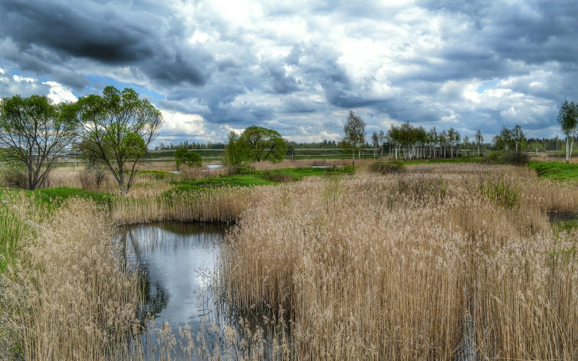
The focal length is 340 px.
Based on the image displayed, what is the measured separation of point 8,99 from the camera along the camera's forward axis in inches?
805

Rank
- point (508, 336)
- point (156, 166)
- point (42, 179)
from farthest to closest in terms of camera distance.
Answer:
point (156, 166)
point (42, 179)
point (508, 336)

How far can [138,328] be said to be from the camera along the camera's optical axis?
408cm

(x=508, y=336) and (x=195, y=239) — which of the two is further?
(x=195, y=239)

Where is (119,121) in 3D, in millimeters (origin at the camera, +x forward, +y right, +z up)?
(20609, -10218, 3561)

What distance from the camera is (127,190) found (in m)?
21.2

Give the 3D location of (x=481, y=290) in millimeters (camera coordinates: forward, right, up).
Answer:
(5344, 3019, -1722)

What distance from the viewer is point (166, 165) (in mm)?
52719

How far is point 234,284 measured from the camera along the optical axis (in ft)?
23.1

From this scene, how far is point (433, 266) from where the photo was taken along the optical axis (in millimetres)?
4996

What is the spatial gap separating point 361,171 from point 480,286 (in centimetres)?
2617

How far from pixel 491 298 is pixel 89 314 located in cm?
604

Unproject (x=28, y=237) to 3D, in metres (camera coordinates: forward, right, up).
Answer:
(8.59, -6.56, -1.44)

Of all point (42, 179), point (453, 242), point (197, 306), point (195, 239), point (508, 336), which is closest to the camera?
point (508, 336)

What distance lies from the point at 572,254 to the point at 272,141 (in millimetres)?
38754

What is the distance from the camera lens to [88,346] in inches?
170

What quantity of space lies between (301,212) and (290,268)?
386 centimetres

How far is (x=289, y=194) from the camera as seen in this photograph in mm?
13758

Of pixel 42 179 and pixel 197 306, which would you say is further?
pixel 42 179

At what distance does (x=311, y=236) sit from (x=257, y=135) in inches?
1415

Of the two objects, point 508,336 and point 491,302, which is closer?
point 508,336

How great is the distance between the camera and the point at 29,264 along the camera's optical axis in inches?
287

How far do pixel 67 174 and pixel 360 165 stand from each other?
29.7m
